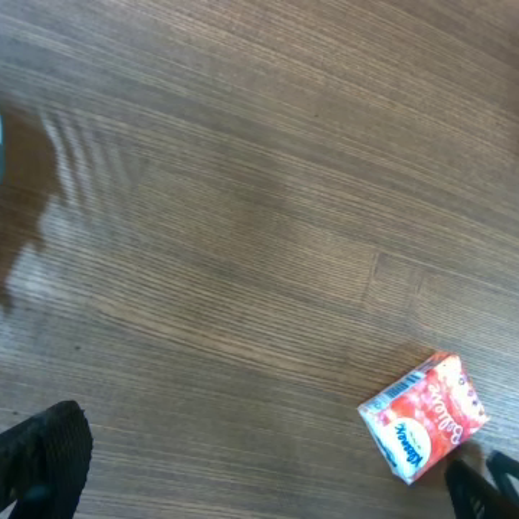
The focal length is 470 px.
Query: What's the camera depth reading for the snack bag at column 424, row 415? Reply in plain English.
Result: The camera sees the snack bag at column 424, row 415 at a depth of 31.1cm.
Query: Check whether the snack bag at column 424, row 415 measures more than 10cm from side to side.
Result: no
